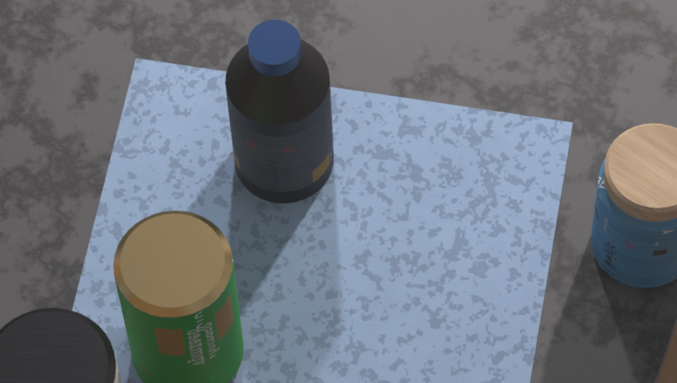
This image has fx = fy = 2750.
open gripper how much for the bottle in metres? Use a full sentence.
The true width of the bottle is 0.06 meters.
